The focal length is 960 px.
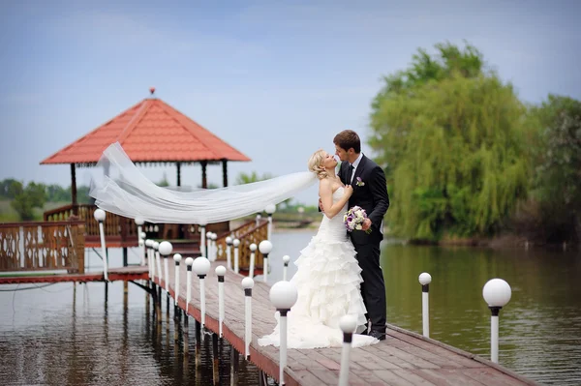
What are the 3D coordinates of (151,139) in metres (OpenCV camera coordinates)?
(-3.63, -1.39, 24.95)

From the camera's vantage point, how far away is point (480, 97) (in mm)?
42625

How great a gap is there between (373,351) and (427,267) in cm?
2334

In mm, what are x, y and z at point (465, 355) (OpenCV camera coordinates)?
(1496, 1392, 8180)

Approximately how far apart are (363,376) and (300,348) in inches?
55.4

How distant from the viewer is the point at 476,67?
54906 millimetres

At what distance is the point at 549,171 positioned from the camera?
40625 mm

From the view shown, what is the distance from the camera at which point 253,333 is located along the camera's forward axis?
9.83 m

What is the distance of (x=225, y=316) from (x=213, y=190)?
1.72 m

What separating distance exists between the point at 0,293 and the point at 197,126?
809cm

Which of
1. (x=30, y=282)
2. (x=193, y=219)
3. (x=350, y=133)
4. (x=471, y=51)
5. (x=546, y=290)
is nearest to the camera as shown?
(x=350, y=133)

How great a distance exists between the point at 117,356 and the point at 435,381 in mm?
9124

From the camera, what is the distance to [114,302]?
25.0 metres

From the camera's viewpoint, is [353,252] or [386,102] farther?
[386,102]

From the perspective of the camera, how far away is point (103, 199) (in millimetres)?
12336

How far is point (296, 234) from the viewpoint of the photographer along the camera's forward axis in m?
73.6

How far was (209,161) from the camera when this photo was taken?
2503 centimetres

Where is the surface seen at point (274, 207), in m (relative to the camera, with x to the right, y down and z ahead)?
(-0.28, 0.25, 16.56)

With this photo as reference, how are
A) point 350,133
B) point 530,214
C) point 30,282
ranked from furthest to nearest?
point 530,214
point 30,282
point 350,133

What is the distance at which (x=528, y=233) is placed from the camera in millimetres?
42188

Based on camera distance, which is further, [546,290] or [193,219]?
[546,290]

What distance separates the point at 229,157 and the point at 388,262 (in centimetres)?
1180

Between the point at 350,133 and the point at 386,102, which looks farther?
the point at 386,102
